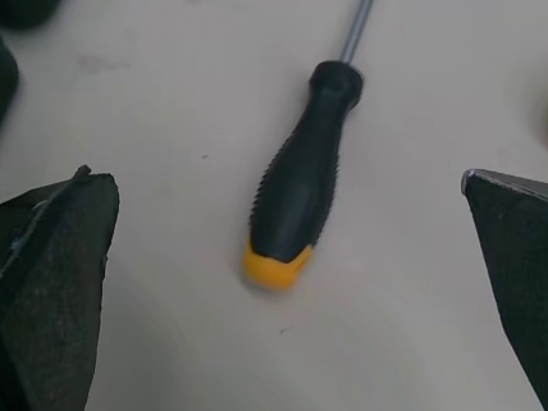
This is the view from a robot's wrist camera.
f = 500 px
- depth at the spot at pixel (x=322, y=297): 17.2 cm
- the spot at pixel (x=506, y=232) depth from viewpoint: 8.5 cm
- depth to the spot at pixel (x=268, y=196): 17.2 cm
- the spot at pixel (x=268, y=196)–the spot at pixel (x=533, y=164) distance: 10.1 cm
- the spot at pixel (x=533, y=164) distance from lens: 18.9 cm
